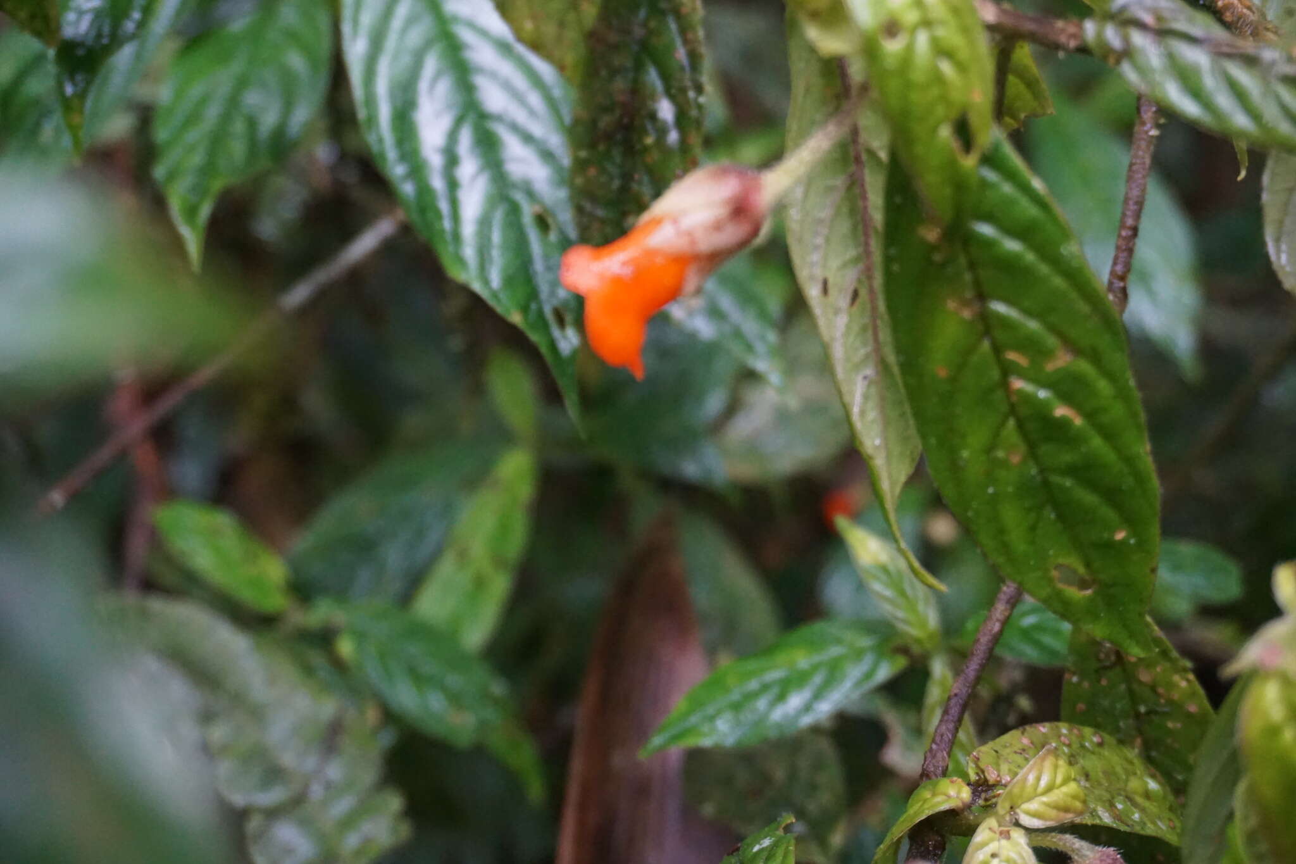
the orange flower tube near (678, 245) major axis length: 4.2 cm.
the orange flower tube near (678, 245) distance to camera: 14.6 cm.
